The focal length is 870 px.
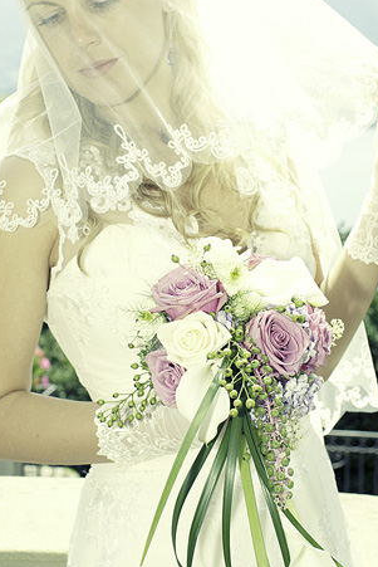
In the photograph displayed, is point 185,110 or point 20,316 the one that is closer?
point 20,316

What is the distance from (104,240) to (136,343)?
1.05 ft

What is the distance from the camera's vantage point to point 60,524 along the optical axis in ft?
9.52

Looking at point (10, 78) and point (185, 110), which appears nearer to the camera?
point (185, 110)

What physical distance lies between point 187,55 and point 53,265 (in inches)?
28.6

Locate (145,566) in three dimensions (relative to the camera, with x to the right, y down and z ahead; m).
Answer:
(-0.10, 0.64, 2.01)

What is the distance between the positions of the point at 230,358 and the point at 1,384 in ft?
1.90

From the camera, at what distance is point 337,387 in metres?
2.65

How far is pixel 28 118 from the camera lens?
213 centimetres

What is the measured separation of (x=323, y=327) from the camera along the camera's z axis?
5.48 ft

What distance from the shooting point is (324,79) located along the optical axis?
2.29 metres

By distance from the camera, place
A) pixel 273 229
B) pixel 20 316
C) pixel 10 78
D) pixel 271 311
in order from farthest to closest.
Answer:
pixel 10 78 > pixel 273 229 > pixel 20 316 > pixel 271 311

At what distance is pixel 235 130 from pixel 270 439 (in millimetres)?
885

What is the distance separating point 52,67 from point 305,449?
1.10 meters

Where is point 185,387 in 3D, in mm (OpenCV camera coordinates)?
(-7, 184, 1551)

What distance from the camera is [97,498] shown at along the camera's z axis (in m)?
2.08

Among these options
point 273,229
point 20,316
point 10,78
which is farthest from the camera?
point 10,78

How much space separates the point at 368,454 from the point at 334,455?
77 cm

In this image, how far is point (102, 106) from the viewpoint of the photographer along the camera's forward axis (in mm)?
2146

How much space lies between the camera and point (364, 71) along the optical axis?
2.26 meters

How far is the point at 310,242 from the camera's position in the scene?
2410 mm

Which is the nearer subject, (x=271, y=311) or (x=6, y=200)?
(x=271, y=311)

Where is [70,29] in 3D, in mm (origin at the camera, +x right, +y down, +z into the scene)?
(-274, -589, 2006)
